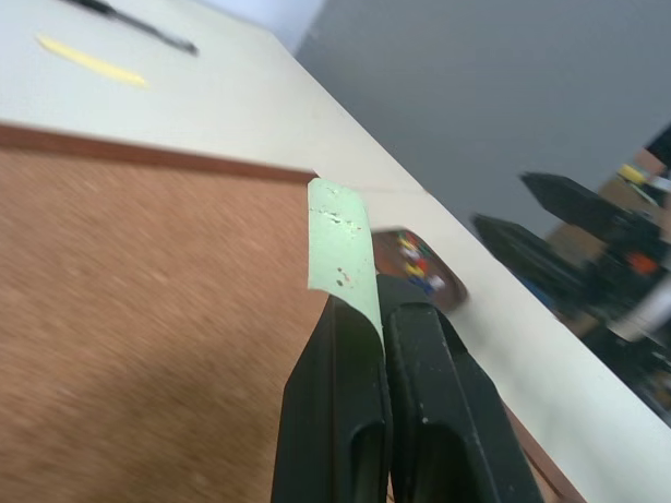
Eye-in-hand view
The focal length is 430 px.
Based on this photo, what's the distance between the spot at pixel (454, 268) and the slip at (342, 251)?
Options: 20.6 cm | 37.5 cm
37.5 cm

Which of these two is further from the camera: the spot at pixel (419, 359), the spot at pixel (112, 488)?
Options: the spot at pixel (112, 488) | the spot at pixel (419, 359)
the spot at pixel (112, 488)

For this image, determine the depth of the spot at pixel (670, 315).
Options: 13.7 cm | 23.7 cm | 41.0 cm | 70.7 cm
23.7 cm

